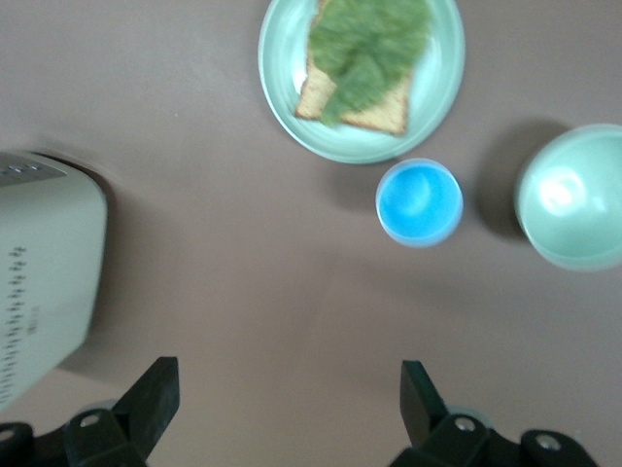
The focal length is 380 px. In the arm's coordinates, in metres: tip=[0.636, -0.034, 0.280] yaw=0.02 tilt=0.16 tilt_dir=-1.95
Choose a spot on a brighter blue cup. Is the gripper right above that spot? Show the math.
Brighter blue cup: pixel (420, 203)
Spot straight below the gripper: (320, 233)
Error right in the picture ≈ 0.113 m
Error up in the picture ≈ 0.035 m
Picture right, in the arm's axes = (cos(yaw), sin(yaw)) = (cos(0.02), sin(0.02)) = (1.000, 0.020)
Picture up, in the arm's axes = (-sin(yaw), cos(yaw)) = (-0.020, 1.000)
Move = error right × picture right + error up × picture up = 0.113 × (1.000, 0.020) + 0.035 × (-0.020, 1.000) = (0.112, 0.037) m
Goal = tip + move = (0.636, -0.034) + (0.112, 0.037) = (0.748, 0.003) m
Distance to move = √(0.112² + 0.037²) = 0.118 m
Lined up (within 0.02 m)? 0.118 ≥ 0.02, so no
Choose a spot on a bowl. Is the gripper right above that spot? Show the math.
Bowl: pixel (569, 189)
Spot straight below the gripper: (320, 233)
Error right in the picture ≈ 0.268 m
Error up in the picture ≈ 0.050 m
Picture right, in the arm's axes = (cos(yaw), sin(yaw)) = (cos(0.02), sin(0.02)) = (1.000, 0.020)
Picture up, in the arm's axes = (-sin(yaw), cos(yaw)) = (-0.020, 1.000)
Move = error right × picture right + error up × picture up = 0.268 × (1.000, 0.020) + 0.050 × (-0.020, 1.000) = (0.267, 0.055) m
Goal = tip + move = (0.636, -0.034) + (0.267, 0.055) = (0.903, 0.021) m
Distance to move = √(0.267² + 0.055²) = 0.273 m
Lined up (within 0.02 m)? 0.273 ≥ 0.02, so no
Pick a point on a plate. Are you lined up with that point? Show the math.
Plate: pixel (439, 67)
Spot straight below the gripper: (320, 233)
Error right in the picture ≈ 0.126 m
Error up in the picture ≈ 0.175 m
Picture right, in the arm's axes = (cos(yaw), sin(yaw)) = (cos(0.02), sin(0.02)) = (1.000, 0.020)
Picture up, in the arm's axes = (-sin(yaw), cos(yaw)) = (-0.020, 1.000)
Move = error right × picture right + error up × picture up = 0.126 × (1.000, 0.020) + 0.175 × (-0.020, 1.000) = (0.122, 0.178) m
Goal = tip + move = (0.636, -0.034) + (0.122, 0.178) = (0.758, 0.144) m
Distance to move = √(0.122² + 0.178²) = 0.216 m
Lined up (within 0.02 m)? 0.216 ≥ 0.02, so no
